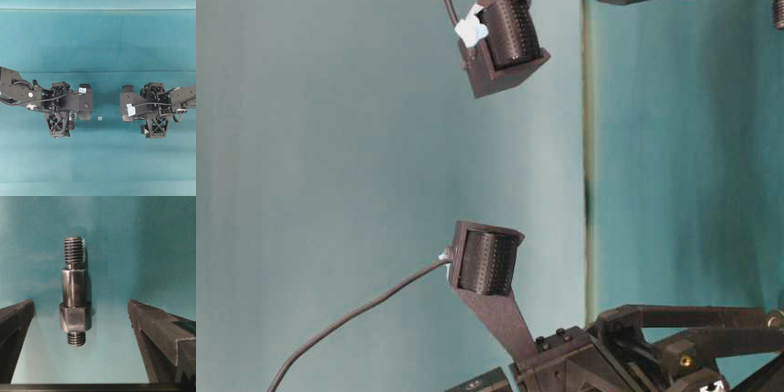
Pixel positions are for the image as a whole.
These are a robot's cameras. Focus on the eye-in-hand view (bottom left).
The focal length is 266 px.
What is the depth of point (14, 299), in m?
0.16
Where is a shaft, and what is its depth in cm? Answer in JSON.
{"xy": [74, 298], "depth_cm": 14.7}
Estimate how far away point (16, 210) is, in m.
0.14
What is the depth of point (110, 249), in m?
0.15
